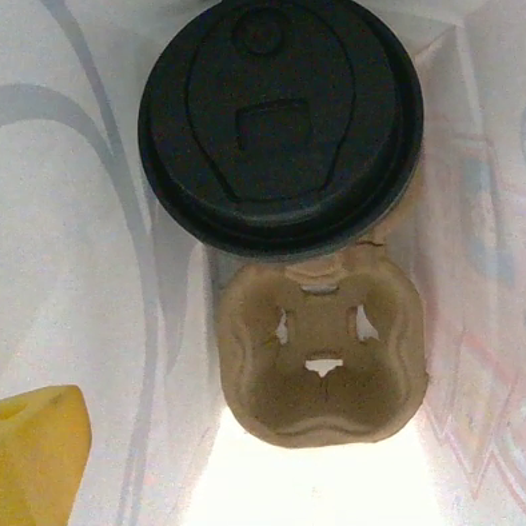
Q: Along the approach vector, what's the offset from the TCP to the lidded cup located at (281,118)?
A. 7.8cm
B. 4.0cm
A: A
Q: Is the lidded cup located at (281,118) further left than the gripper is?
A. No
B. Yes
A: B
